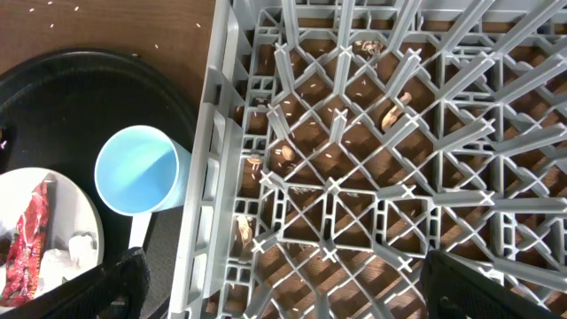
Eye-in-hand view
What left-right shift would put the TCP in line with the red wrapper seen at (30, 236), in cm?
left by 27.9
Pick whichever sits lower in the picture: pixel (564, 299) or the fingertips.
Pixel (564, 299).
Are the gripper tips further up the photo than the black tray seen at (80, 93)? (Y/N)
N.
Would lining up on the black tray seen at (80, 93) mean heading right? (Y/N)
N.
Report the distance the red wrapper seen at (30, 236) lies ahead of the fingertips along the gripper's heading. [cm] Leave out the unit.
17.8
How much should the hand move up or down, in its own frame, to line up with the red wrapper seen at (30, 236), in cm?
down by 13.8
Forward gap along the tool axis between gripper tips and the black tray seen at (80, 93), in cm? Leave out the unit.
28.7
